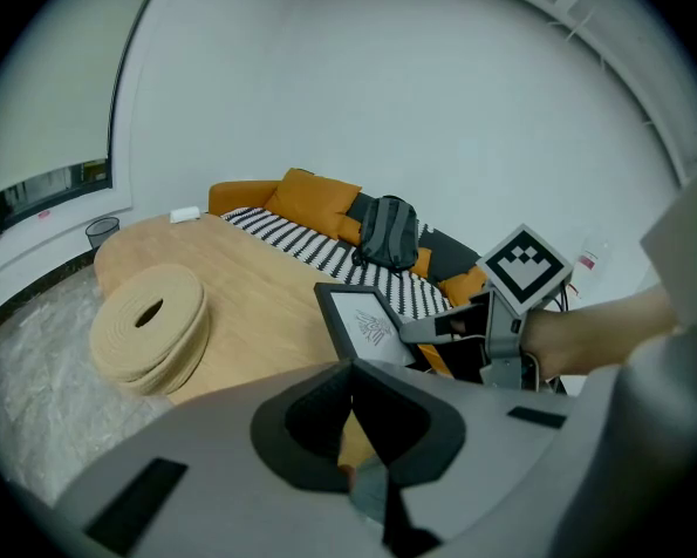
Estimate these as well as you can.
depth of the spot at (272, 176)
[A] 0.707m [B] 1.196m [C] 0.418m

B

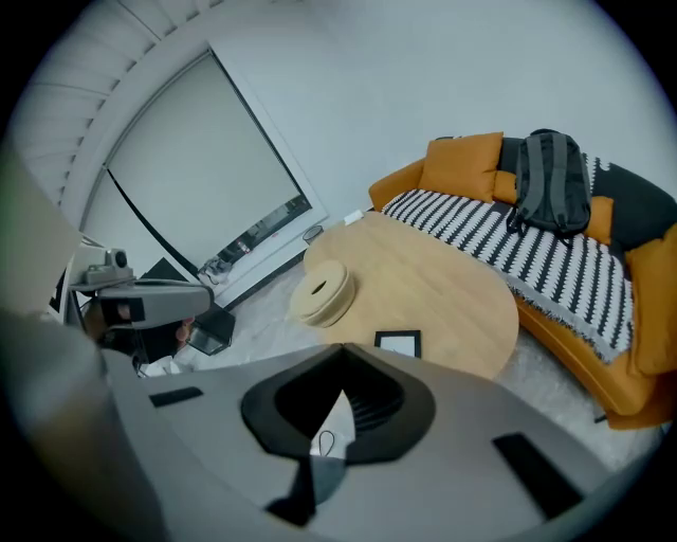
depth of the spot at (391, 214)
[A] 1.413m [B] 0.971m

B

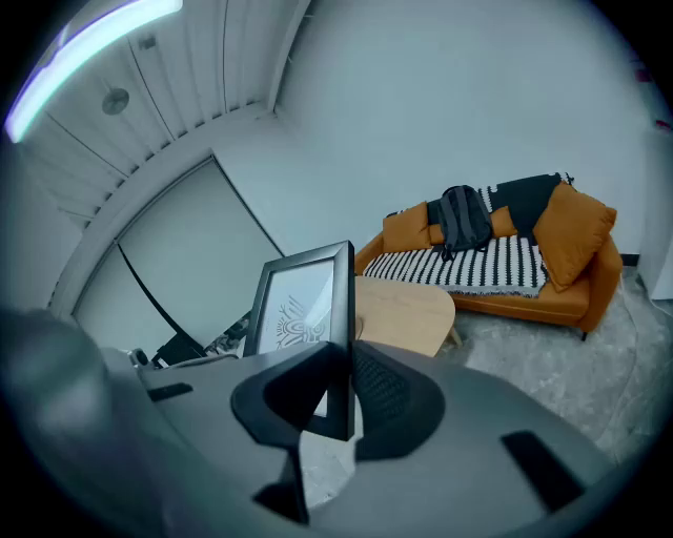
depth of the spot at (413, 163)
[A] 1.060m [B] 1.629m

A

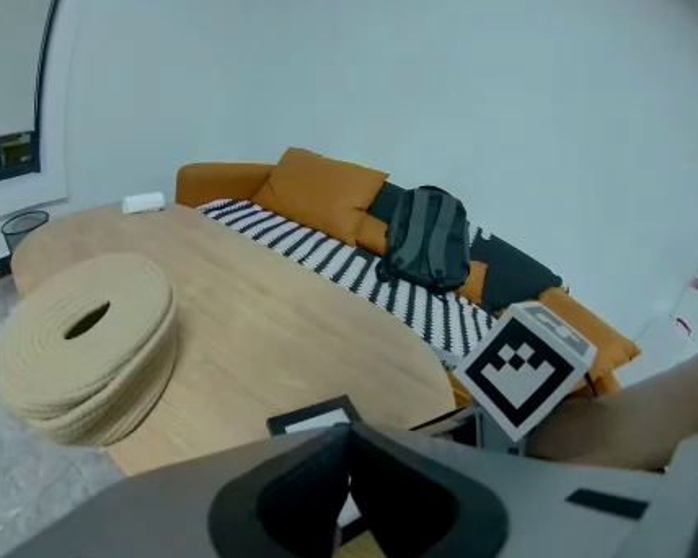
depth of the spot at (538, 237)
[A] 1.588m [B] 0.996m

B

